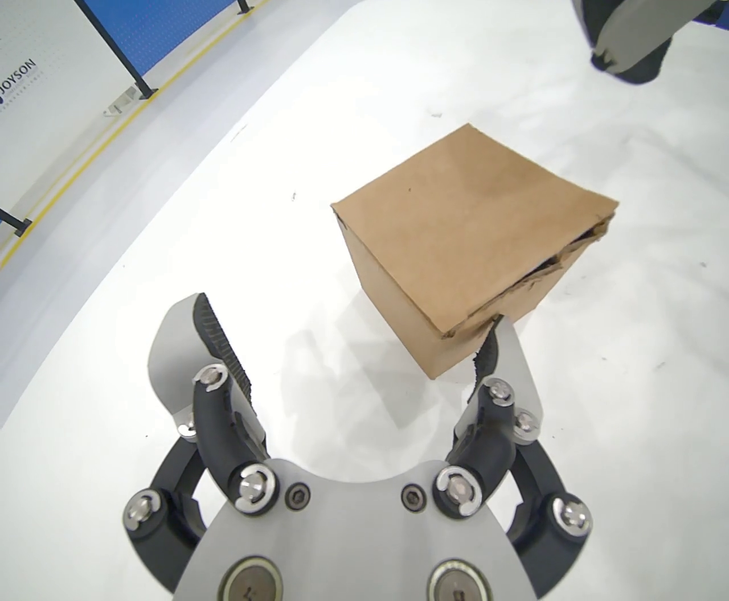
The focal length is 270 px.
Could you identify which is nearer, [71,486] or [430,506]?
[430,506]

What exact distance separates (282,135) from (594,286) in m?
0.32

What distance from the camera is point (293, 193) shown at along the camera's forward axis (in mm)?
254

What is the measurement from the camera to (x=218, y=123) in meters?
1.65

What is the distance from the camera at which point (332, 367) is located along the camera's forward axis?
0.18 m

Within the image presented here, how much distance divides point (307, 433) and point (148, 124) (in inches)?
104.88

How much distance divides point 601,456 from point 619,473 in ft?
0.04

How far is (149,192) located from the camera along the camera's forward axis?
4.921 feet

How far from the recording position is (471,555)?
48 millimetres

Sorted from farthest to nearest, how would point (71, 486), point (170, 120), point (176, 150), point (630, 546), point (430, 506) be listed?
point (170, 120) > point (176, 150) > point (71, 486) > point (630, 546) > point (430, 506)

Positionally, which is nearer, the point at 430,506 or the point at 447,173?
the point at 430,506

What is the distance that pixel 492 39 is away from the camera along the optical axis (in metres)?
0.29

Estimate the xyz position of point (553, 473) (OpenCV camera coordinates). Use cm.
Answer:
(5.5, 4.6, 7.2)

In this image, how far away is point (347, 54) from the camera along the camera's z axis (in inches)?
13.44

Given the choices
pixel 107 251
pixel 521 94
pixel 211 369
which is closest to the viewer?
pixel 211 369

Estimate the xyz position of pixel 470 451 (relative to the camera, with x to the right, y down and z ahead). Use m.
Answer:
(0.029, 0.035, 0.066)

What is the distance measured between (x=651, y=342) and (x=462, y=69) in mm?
314

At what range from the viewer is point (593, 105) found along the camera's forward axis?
22.4 cm

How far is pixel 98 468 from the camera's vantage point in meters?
0.18

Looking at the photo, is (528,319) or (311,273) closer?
(528,319)

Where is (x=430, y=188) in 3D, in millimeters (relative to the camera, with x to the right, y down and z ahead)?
(33, -51, 117)

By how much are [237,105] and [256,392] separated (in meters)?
2.16

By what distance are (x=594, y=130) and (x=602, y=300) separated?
0.16 meters
